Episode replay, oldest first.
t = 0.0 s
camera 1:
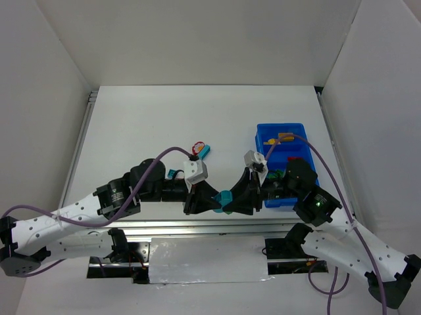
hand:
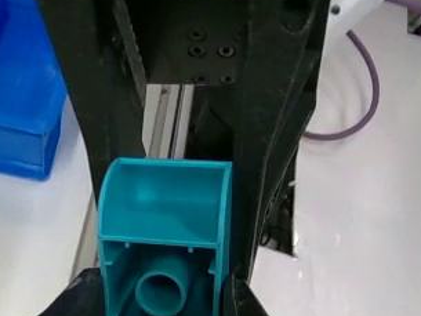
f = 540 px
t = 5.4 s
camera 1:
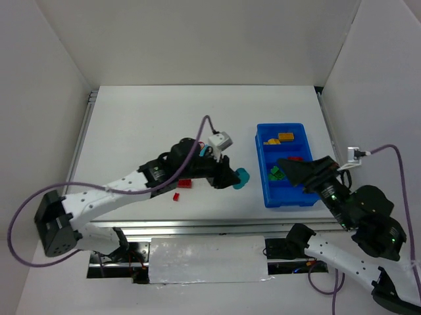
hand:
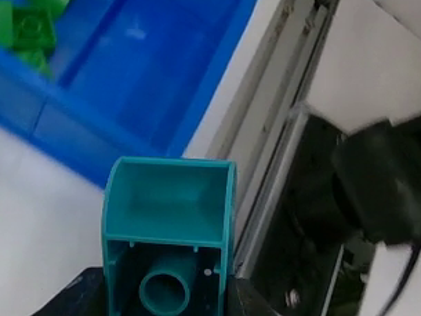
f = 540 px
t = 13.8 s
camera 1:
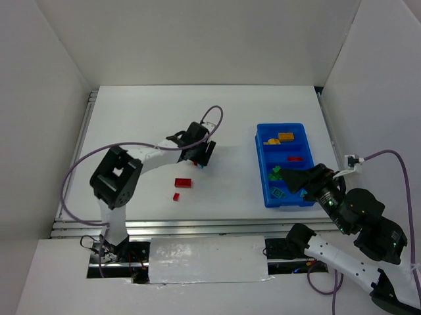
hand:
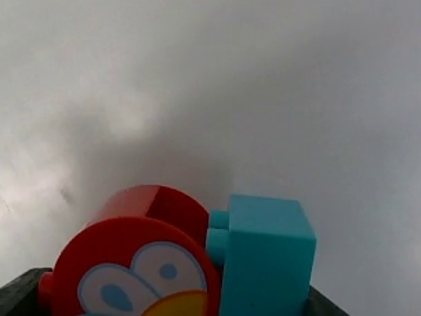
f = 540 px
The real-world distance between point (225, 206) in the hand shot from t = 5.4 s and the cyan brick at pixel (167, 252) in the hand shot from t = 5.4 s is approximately 2 centimeters.
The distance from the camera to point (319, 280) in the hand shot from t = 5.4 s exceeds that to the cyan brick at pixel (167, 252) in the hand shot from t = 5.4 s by 33 centimeters.
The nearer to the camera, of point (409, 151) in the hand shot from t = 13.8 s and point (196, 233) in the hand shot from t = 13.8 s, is point (196, 233) in the hand shot from t = 13.8 s.
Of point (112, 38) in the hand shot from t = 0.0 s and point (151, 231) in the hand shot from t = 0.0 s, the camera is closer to point (151, 231) in the hand shot from t = 0.0 s.
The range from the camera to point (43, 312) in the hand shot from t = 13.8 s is 13 centimeters.
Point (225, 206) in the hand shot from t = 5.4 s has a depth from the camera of 14 centimeters.
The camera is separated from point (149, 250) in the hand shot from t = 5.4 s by 14 centimeters.
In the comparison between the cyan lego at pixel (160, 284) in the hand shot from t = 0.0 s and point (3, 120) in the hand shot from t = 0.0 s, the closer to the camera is the cyan lego at pixel (160, 284) in the hand shot from t = 0.0 s.
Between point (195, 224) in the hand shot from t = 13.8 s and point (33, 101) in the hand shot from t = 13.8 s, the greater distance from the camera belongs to point (33, 101) in the hand shot from t = 13.8 s.
